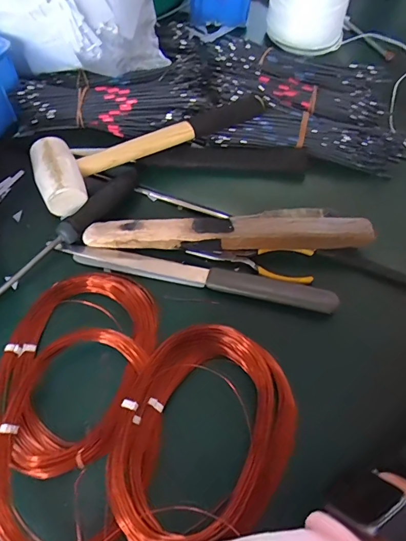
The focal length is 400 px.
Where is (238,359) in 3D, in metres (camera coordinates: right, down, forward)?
(0.029, 0.074, 0.328)

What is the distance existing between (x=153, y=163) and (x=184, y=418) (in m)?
0.276

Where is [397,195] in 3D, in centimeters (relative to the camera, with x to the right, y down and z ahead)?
(21.7, -8.4, 44.4)

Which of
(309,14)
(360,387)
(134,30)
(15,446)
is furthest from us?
(309,14)

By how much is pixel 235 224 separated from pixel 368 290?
145 millimetres

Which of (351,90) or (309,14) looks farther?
(309,14)

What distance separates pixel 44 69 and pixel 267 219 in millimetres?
325

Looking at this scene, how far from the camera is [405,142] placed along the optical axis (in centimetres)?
46.5

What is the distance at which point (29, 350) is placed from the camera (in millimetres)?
336

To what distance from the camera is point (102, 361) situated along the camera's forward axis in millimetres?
352

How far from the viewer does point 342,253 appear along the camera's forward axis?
1.277 ft

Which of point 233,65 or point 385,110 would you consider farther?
point 233,65

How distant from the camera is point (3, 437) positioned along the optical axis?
0.933ft

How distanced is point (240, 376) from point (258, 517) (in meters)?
0.098

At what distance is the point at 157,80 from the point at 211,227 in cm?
21.4

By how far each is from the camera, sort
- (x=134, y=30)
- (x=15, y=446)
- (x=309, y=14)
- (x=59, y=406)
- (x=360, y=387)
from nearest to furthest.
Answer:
1. (x=15, y=446)
2. (x=59, y=406)
3. (x=360, y=387)
4. (x=134, y=30)
5. (x=309, y=14)

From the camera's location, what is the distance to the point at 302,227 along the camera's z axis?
1.252ft

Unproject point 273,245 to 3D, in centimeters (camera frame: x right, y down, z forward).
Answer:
(6.9, -2.4, 38.3)

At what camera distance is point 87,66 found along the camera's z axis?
453mm

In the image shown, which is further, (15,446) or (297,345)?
(297,345)

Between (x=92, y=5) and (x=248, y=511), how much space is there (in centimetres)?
48.7

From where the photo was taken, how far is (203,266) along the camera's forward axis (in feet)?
1.264

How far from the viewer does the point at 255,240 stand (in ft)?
1.235
